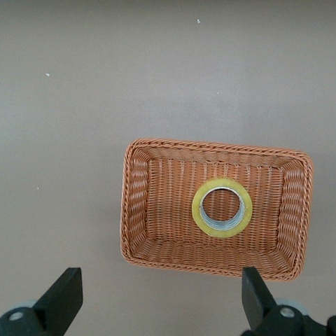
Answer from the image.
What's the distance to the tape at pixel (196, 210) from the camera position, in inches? About 19.7 in from the camera.
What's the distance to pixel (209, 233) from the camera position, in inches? About 19.8 in from the camera.
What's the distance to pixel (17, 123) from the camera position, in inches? About 23.6 in from the camera.
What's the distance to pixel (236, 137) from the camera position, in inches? About 21.2 in from the camera.
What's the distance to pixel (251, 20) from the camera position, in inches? About 20.5 in from the camera.
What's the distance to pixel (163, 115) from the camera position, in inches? About 21.9 in from the camera.
